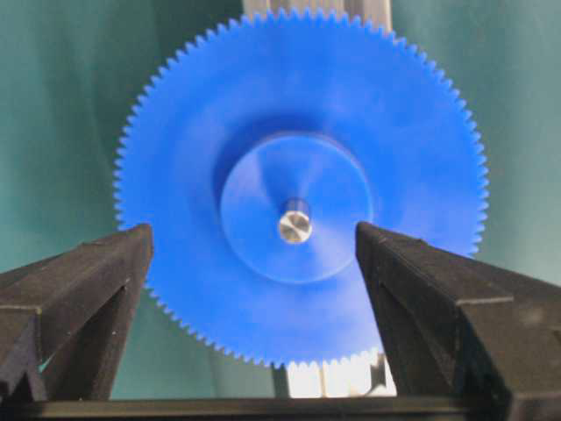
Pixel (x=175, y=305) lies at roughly 0.248 m from the camera.
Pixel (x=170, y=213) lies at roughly 0.236 m from the camera.
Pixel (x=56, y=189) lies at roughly 0.287 m from the camera.
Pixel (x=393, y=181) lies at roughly 0.227 m from the camera.
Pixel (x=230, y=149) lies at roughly 0.227 m from the camera.
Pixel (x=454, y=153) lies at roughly 0.222 m from the camera.
